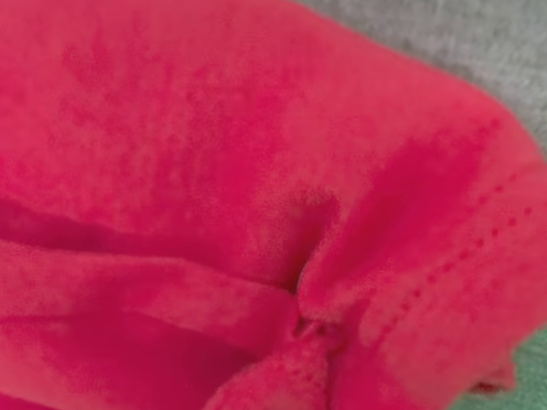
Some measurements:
**Question:** Please tell me the depth of the spot at pixel (519, 88) as seen from the camera. Report lengths in mm. Return JSON.
**Answer:** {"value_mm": 81}

**Question:** Between the spot at pixel (519, 88) and the spot at pixel (207, 196), what's the distance (mm)? Return JSON.
**Answer:** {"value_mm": 51}

**Question:** Less than 37 mm between the lens and the spot at pixel (247, 251)? Return JSON.
**Answer:** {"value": false}

**Question:** The spot at pixel (456, 32): more than 100 mm from the lens or not? Return JSON.
**Answer:** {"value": false}

**Question:** Please determine how far apart the spot at pixel (83, 362) and the spot at pixel (353, 193) are. Report lengths in mm. Return JSON.
**Answer:** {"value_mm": 54}

**Question:** What depth would a depth sensor at the camera report for the spot at pixel (353, 193) (mm)? Return JSON.
**Answer:** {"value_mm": 84}

**Question:** The spot at pixel (83, 362) — depth (mm)? Return JSON.
**Answer:** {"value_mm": 94}

